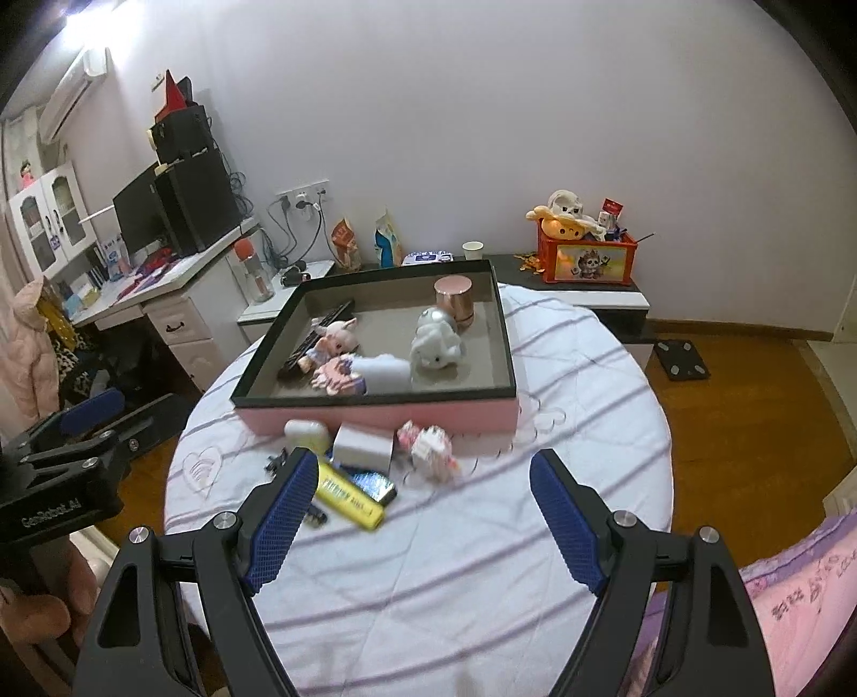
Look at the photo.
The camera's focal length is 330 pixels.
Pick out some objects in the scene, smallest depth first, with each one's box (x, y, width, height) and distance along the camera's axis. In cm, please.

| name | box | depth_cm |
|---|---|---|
| pink and white toy | [397, 421, 62, 61] | 25.2 |
| yellow box | [317, 459, 68, 71] | 26.3 |
| pink box | [231, 260, 287, 175] | 26.4 |
| small white box | [333, 424, 61, 48] | 26.6 |
| white plush toy | [410, 322, 52, 47] | 33.3 |
| pink plush doll | [298, 318, 60, 56] | 36.8 |
| rose gold cup | [434, 275, 40, 55] | 37.4 |
| white plush toy | [547, 190, 39, 29] | 84.9 |
| red toy box | [537, 219, 100, 66] | 94.2 |
| white paper cup | [462, 241, 22, 19] | 109.7 |

